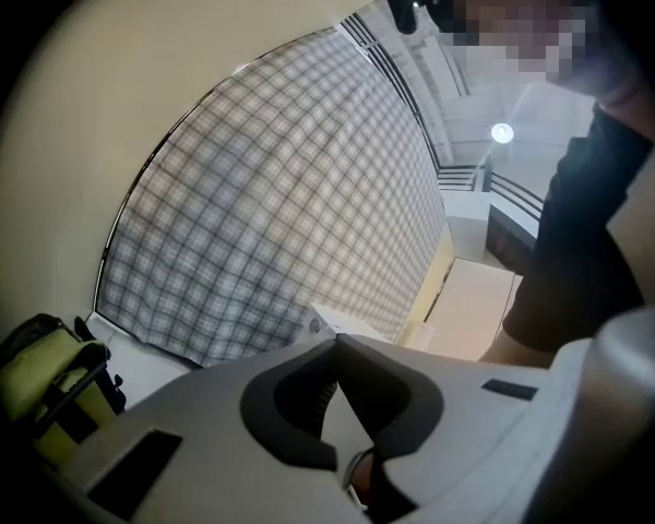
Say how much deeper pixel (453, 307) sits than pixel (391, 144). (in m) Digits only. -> 1.07
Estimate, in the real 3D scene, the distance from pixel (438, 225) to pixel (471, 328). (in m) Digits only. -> 1.42
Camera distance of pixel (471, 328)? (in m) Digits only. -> 1.59
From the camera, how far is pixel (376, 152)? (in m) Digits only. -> 0.73
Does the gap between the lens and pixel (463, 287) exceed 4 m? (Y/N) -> N
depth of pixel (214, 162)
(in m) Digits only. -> 0.42
